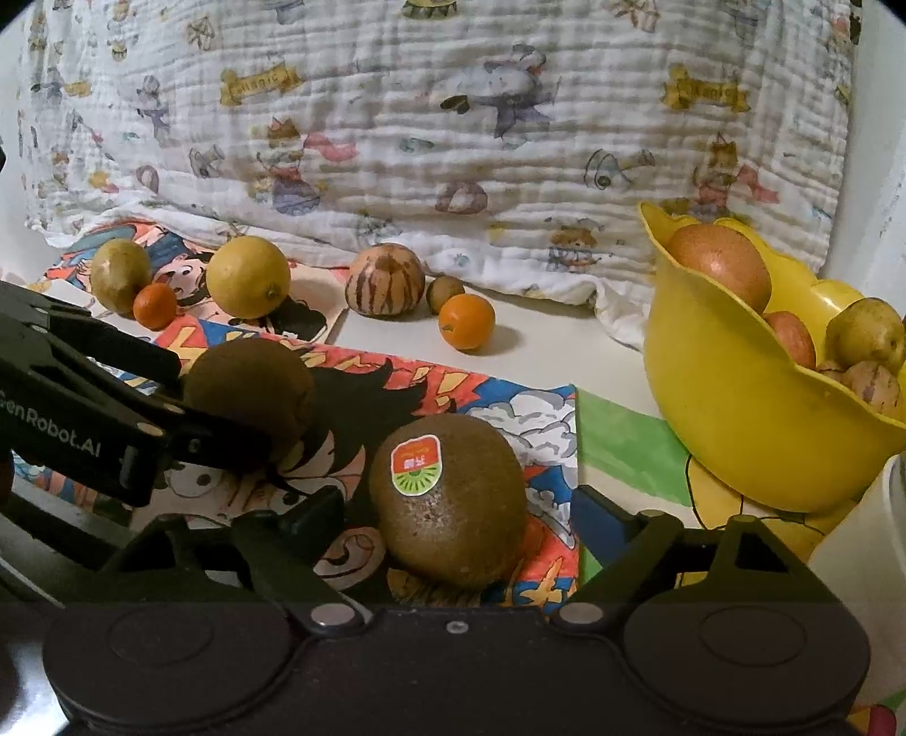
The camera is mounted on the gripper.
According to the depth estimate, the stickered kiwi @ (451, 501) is thirteen centimetres from the camera.
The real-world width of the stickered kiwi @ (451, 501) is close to five centimetres.
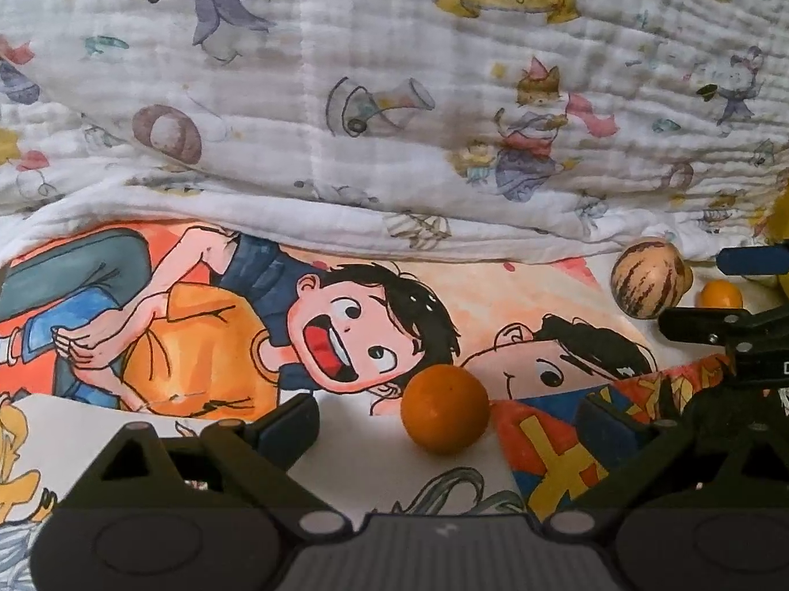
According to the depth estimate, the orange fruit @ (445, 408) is fifteen centimetres from the camera.
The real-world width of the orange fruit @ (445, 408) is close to three centimetres.
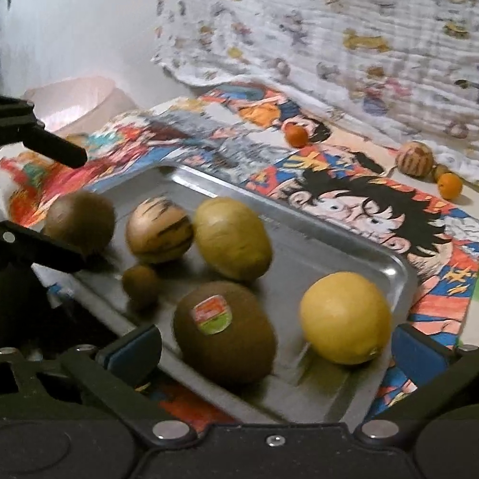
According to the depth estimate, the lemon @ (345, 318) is twenty centimetres from the camera.
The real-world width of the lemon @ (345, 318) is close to six centimetres.
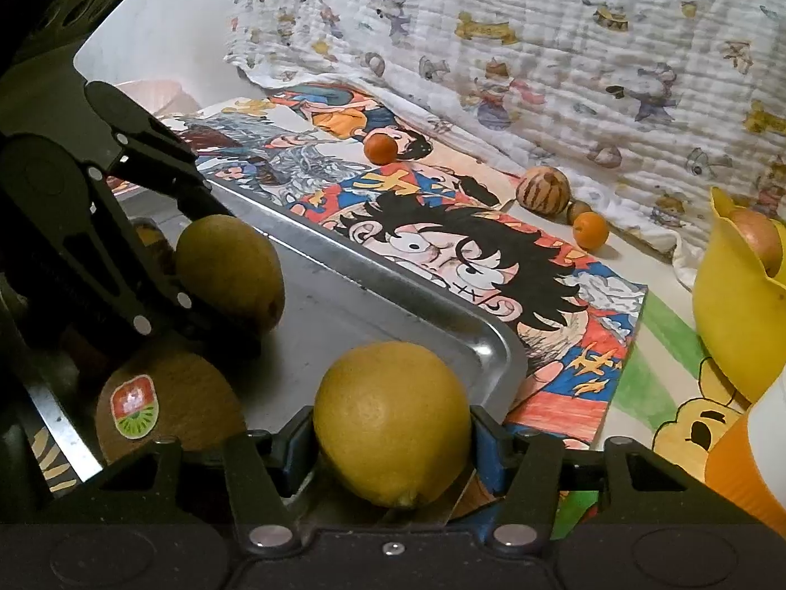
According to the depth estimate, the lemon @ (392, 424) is eleven centimetres from the camera.
